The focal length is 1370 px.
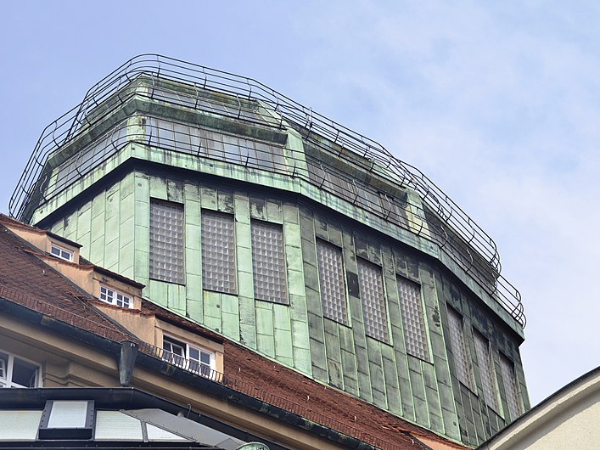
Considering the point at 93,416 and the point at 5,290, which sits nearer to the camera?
the point at 93,416

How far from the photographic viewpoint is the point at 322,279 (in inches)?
1474

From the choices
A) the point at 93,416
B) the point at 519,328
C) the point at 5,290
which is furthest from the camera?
the point at 519,328

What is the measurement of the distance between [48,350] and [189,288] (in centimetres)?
1447

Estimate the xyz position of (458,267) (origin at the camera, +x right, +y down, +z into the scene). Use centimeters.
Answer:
(478, 129, 4144)

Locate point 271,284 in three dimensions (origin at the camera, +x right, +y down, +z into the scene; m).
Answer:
(-0.75, 1.60, 36.65)

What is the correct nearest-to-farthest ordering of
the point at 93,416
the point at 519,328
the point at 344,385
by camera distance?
the point at 93,416 → the point at 344,385 → the point at 519,328

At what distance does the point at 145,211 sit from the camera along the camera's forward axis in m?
36.3

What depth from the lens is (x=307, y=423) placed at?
2428 centimetres

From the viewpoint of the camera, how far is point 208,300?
35.4m

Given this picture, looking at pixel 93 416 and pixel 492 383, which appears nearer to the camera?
pixel 93 416

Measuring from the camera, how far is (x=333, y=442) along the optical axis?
981 inches

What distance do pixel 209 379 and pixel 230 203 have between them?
14.7 meters

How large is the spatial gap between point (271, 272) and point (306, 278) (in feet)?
3.12

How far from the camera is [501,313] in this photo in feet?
141

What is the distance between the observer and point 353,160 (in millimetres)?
40667

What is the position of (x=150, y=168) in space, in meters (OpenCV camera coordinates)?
(-4.02, -1.52, 36.91)

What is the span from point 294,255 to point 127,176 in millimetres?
4981

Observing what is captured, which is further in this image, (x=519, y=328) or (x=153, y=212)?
(x=519, y=328)

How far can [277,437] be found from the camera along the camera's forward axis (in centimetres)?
2390

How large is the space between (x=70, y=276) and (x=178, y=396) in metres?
4.45

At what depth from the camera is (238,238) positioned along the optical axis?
36927 millimetres

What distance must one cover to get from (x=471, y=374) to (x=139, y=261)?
35.6 ft
